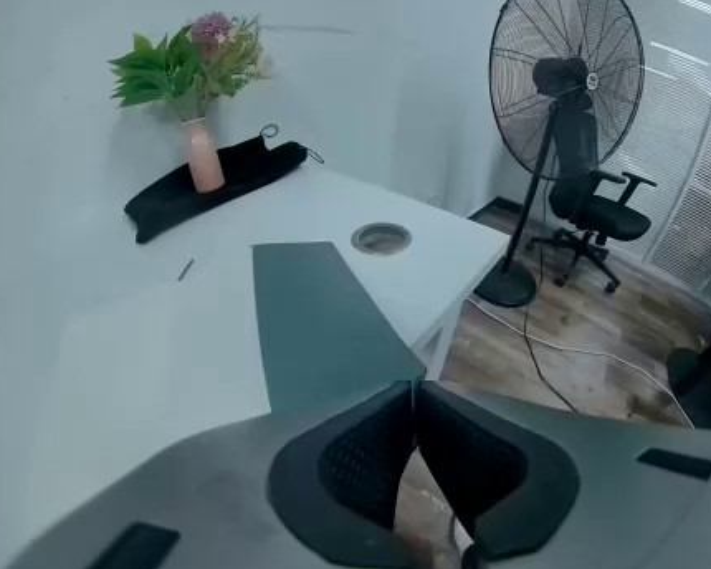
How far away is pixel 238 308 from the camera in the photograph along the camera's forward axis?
210 mm

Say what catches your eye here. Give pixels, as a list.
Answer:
- grey cover [328, 320]

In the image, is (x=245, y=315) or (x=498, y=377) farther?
(x=498, y=377)

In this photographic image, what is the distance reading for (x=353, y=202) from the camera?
34.6 cm

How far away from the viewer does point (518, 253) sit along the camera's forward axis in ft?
4.497

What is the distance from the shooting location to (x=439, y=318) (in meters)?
0.185

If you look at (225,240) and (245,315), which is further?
(225,240)

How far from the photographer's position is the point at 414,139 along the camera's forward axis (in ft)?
2.870

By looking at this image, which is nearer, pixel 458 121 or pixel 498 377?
pixel 498 377

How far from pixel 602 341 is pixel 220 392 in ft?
4.771

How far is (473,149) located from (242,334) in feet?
4.901

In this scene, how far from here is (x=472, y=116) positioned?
1.030 m

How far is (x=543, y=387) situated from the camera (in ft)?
2.539

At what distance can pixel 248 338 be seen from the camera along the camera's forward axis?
187 millimetres

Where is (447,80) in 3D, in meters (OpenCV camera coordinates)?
(0.350, -0.863, 0.800)

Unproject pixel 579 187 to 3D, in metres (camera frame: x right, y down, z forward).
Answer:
(1.136, -0.491, 0.901)

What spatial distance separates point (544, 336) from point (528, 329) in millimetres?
84

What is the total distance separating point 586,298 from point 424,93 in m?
1.369
